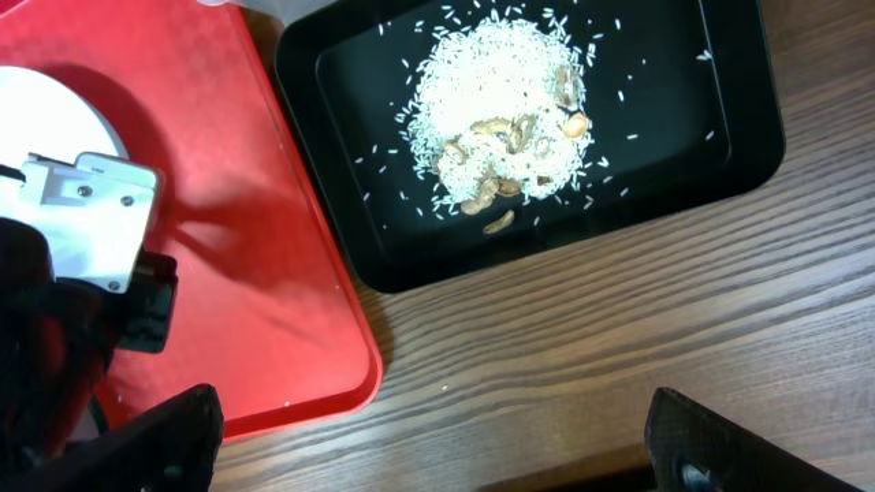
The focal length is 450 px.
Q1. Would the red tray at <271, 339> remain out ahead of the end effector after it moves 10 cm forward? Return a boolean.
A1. true

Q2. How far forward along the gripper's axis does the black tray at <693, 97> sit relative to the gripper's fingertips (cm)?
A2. 22.2 cm

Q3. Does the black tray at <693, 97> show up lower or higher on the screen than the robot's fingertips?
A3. higher

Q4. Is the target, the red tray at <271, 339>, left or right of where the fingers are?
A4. left

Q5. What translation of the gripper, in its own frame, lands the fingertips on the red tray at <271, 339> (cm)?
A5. left: 14.0 cm; down: 16.0 cm; forward: 23.8 cm

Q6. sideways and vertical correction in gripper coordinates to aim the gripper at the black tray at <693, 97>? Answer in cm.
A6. right: 16.4 cm; up: 4.0 cm

